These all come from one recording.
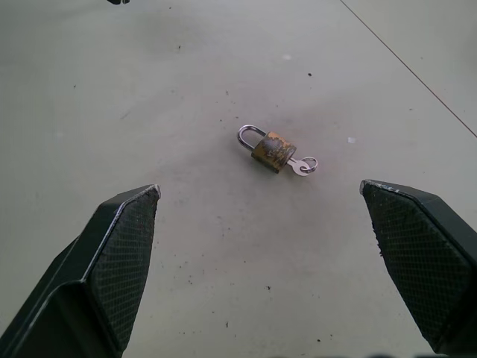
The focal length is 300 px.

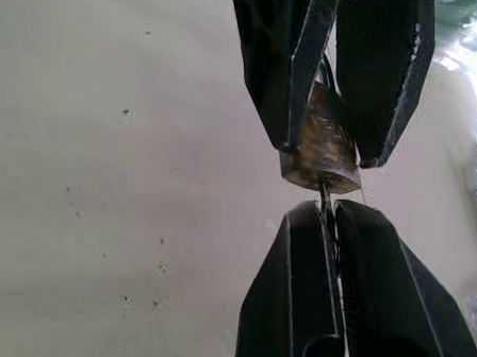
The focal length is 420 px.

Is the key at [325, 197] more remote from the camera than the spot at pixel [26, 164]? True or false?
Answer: False.
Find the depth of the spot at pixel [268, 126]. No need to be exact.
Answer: The camera is 91 mm from the spot at pixel [268, 126].
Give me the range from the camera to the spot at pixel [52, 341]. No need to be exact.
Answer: Close to 135 mm.
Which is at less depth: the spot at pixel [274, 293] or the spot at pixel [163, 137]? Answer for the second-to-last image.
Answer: It looks like the spot at pixel [274, 293] is nearer.
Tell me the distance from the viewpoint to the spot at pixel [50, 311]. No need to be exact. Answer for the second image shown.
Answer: Its depth is about 139 mm.
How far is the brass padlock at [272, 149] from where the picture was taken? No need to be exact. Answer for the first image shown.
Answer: The depth is 209 mm.
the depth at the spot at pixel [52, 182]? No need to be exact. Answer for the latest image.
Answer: It's about 157 mm away.
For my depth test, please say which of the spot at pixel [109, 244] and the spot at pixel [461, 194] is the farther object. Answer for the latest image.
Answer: The spot at pixel [461, 194] is farther.
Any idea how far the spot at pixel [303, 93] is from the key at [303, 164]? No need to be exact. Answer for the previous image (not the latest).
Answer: 73 mm
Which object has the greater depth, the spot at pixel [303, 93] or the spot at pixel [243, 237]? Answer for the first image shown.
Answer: That would be the spot at pixel [303, 93].
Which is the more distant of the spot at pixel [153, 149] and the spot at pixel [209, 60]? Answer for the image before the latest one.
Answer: The spot at pixel [209, 60] is deeper.
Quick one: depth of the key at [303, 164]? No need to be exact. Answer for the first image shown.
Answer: Its depth is about 213 mm.
